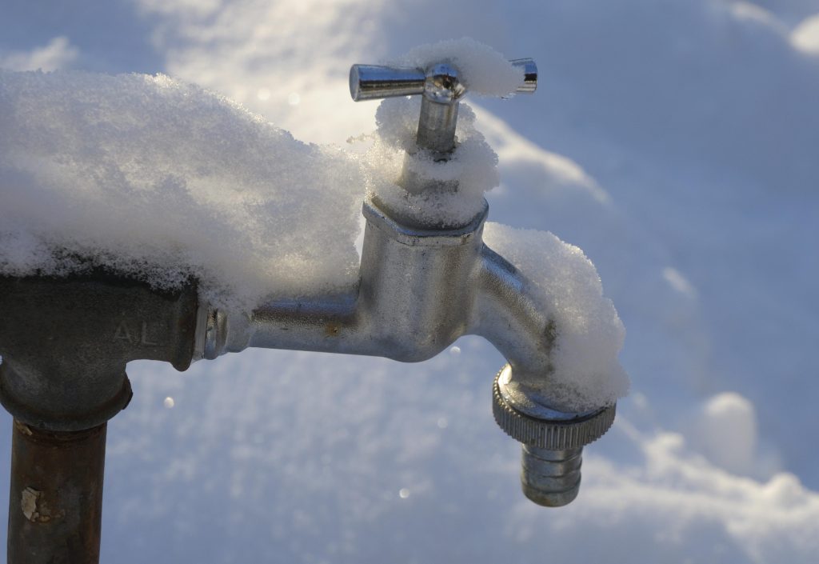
1. Could a parallel gripper set to 0.02m close around the hose barb?
No
2. Calculate the distance from the faucet handle located at (423, 80) to the hose barb located at (548, 443). (in meters) Number only.
0.120
3. What would a ruler say the faucet handle located at (423, 80) is, lengthwise, in meters? Number only.
0.045
4. For this image, determine the depth of the faucet handle located at (423, 80). (in meters) Number only.
0.399
5. From this vantage point, how far off is the hose barb, in meters? Number only.
0.464
